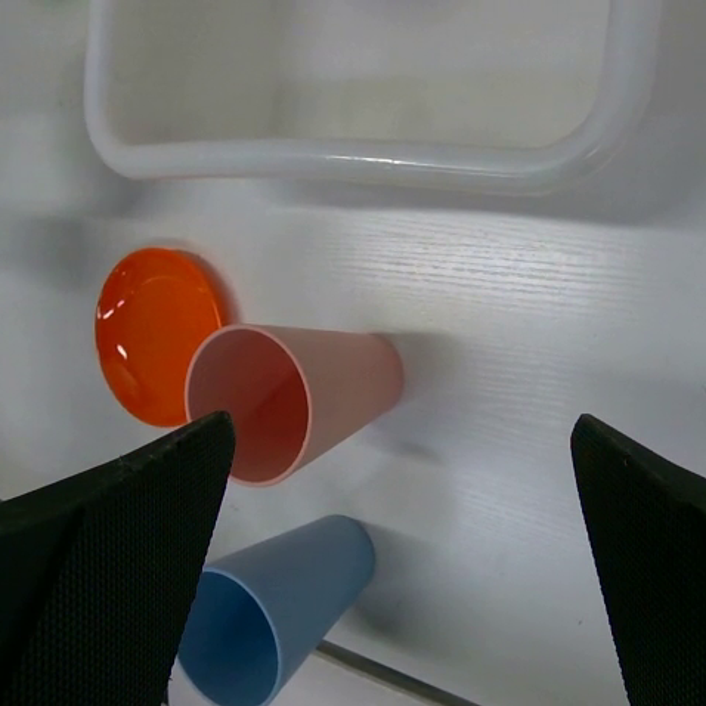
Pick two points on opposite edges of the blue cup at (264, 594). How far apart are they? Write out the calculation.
Actual span: about 7.8 cm
Opposite edges: (222, 559), (319, 641)
Span in the image = sqrt((319 - 222)^2 + (641 - 559)^2) = 127 px
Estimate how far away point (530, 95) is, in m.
0.35
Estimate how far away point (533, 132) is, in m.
0.35
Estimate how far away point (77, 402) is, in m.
0.56
